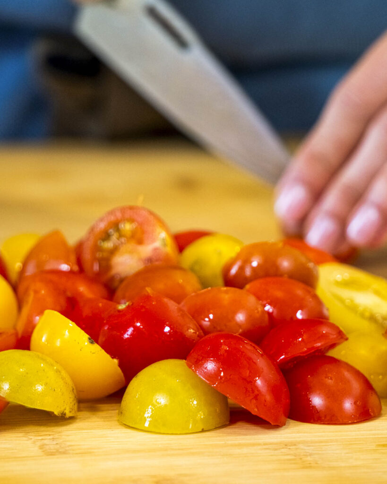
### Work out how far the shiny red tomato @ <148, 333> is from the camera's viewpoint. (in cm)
28.3 cm

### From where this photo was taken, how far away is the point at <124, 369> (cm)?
28.9 cm

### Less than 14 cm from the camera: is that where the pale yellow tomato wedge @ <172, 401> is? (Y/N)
N

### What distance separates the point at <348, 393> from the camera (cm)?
27.5 cm

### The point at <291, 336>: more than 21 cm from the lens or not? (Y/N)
Y

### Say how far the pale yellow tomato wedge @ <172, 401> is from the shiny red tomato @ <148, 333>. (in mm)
22 mm

